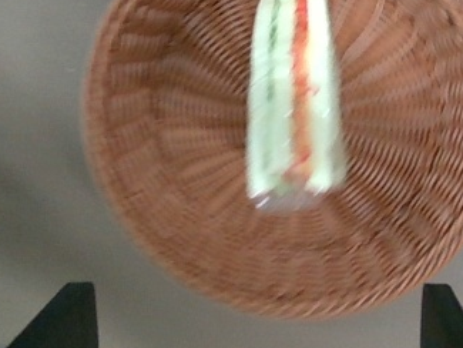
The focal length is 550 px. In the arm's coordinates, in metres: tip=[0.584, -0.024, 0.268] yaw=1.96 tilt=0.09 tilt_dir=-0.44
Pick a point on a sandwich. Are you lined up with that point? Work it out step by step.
Sandwich: at (297, 93)
Where the gripper would land: (299, 145)
Gap right in the image ≈ -0.003 m
Gap up in the image ≈ 0.025 m
Image right, in the arm's axes = (cos(yaw), sin(yaw)) = (cos(1.96), sin(1.96)) = (-0.379, 0.925)
Image up, in the arm's axes = (-sin(yaw), cos(yaw)) = (-0.925, -0.379)
Move = gap right × image right + gap up × image up = -0.003 × (-0.379, 0.925) + 0.025 × (-0.925, -0.379) = (-0.022, -0.012) m
New position = tip + move = (0.584, -0.024) + (-0.022, -0.012) = (0.562, -0.036) m
Distance to move = √((-0.022)² + (-0.012)²) = 0.025 m
Lined up (within 0.02 m)? 0.025 ≥ 0.02, so no
